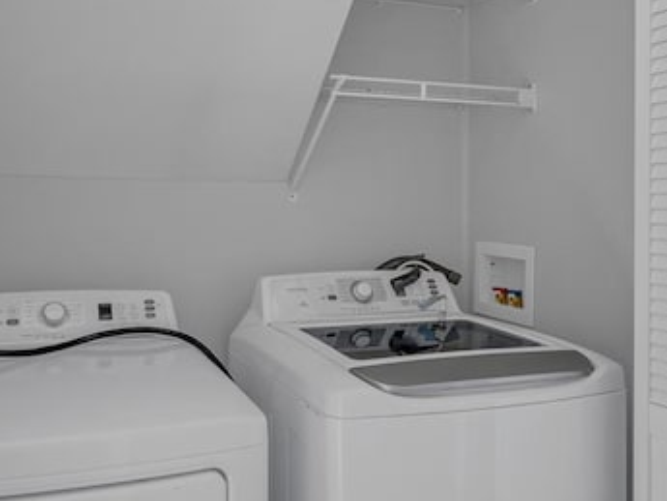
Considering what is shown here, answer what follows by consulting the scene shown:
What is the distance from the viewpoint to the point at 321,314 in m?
2.14

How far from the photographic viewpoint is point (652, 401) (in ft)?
4.81

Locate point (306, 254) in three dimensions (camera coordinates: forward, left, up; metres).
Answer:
(2.38, 0.09, -0.01)

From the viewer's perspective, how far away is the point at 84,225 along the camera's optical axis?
212 centimetres

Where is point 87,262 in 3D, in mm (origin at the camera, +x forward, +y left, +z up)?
(2121, 736, -35)

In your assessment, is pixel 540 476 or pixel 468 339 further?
pixel 468 339

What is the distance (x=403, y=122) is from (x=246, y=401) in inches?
52.4

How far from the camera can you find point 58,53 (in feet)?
5.92

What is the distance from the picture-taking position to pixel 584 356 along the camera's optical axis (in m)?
1.75

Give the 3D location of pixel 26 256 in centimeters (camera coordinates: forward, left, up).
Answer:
(205, 90, -2)

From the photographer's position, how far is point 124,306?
6.55ft

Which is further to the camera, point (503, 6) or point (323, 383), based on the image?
point (503, 6)

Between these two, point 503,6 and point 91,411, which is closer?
point 91,411

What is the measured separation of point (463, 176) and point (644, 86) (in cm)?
115

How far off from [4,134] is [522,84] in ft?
5.08

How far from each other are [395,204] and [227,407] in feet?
4.12

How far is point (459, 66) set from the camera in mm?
2567

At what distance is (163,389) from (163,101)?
2.89 feet

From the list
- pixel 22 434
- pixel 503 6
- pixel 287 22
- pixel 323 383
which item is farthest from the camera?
pixel 503 6

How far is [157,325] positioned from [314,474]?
722 mm

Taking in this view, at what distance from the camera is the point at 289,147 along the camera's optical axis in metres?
2.24

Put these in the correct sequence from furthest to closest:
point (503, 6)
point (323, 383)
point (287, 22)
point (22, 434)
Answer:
point (503, 6)
point (287, 22)
point (323, 383)
point (22, 434)

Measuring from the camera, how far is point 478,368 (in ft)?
5.28
